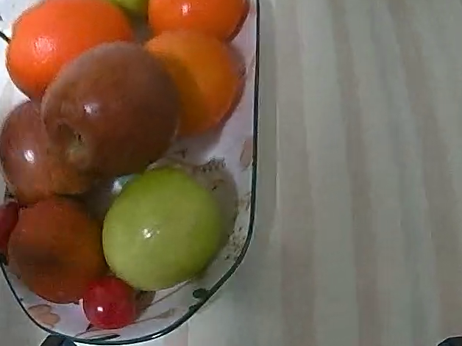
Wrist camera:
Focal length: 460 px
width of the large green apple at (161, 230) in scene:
52 mm
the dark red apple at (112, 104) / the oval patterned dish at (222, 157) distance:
86 mm
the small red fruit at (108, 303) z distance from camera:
209 mm
